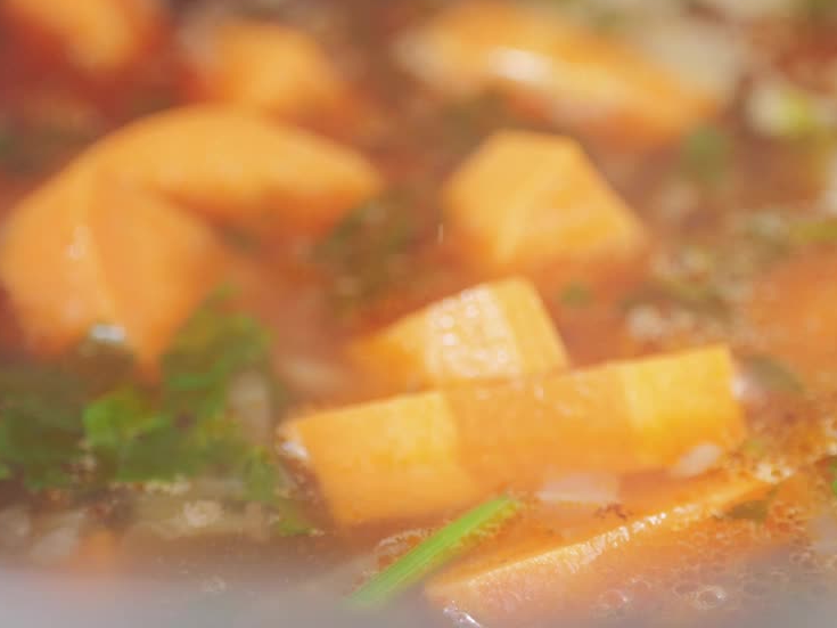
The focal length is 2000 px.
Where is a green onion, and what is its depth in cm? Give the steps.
Position in the image: (434, 553)
Edge pixels: (352, 606), (516, 499)
Size in the image = sqrt((516 - 352)**2 + (606 - 499)**2) = 196 px
Actual size ~ 1.9 cm
Depth = focal length * actual size / size in the image = 2000 * 1.9 / 196 = 19.4 cm
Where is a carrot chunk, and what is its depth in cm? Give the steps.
Position in the image: (517, 434)
Edge pixels: (308, 465), (732, 399)
Size in the image = sqrt((732 - 308)**2 + (465 - 399)**2) = 429 px
Actual size ~ 4.4 cm
Depth = focal length * actual size / size in the image = 2000 * 4.4 / 429 = 20.5 cm
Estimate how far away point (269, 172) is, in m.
0.237
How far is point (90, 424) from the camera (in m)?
0.207
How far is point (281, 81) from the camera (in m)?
0.254
